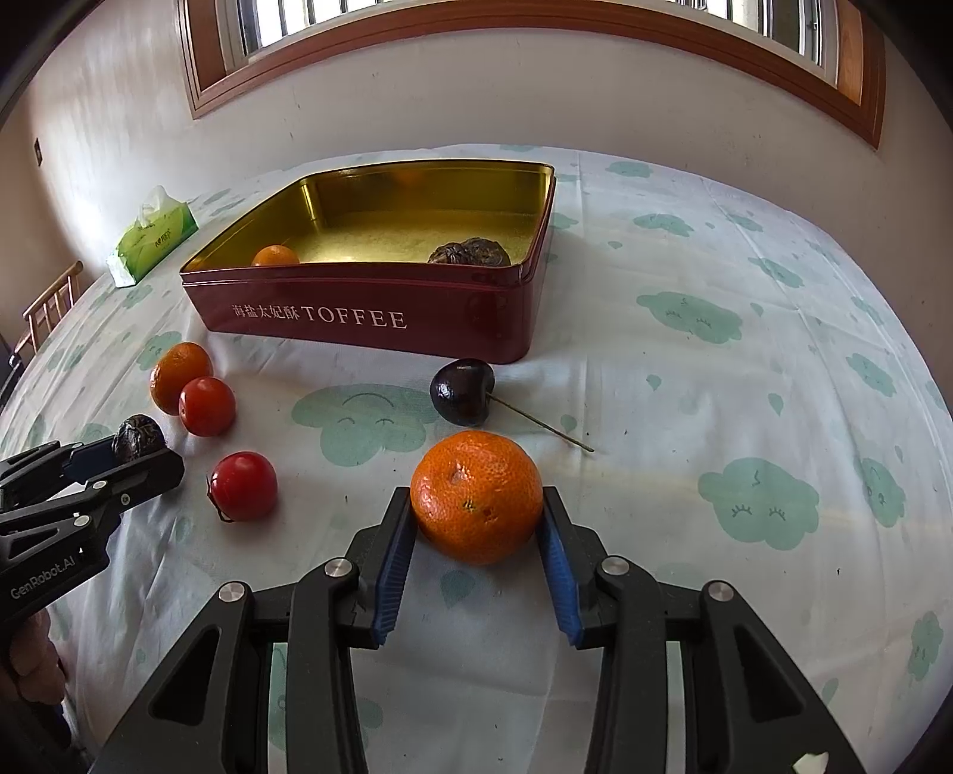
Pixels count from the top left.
(1) For a two-finger grasp, how wide is the dark cherry?
A. 0.8 centimeters B. 2.5 centimeters C. 1.4 centimeters D. 0.4 centimeters
Solution: B. 2.5 centimeters
(2) Which sits in front relative to the camera, the dark wrinkled fruit or the dark cherry?
A. the dark cherry B. the dark wrinkled fruit
Solution: A. the dark cherry
